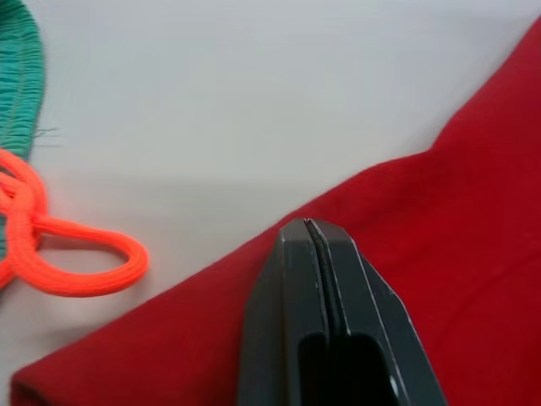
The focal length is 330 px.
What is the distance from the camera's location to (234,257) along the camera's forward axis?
0.099m

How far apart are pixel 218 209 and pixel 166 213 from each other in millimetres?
17

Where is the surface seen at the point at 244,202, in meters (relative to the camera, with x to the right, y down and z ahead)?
(-0.008, 0.000, 0.114)

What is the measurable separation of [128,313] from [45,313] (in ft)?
0.083

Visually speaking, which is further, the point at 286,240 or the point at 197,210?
the point at 197,210

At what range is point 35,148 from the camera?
118mm

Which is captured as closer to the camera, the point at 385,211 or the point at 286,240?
the point at 286,240

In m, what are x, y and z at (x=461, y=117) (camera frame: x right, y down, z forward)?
(0.078, -0.035, 0.134)

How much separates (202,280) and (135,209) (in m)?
0.035

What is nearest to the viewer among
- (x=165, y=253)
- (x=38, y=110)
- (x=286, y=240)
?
(x=286, y=240)

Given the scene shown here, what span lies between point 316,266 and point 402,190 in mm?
54

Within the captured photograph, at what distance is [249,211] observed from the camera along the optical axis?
112mm

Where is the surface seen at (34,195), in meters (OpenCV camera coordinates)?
(-0.069, -0.002, 0.098)

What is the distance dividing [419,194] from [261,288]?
0.067 m

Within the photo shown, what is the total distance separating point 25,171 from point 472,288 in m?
0.139

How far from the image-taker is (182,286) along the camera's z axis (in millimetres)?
88

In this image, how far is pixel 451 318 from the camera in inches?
3.44

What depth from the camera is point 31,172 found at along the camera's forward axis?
105 millimetres

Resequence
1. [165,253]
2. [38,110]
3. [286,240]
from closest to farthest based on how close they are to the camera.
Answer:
[286,240] → [165,253] → [38,110]

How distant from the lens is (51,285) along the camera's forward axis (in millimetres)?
78

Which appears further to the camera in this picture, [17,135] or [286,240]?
[17,135]

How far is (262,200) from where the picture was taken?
0.115m

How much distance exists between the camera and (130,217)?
10.5 cm
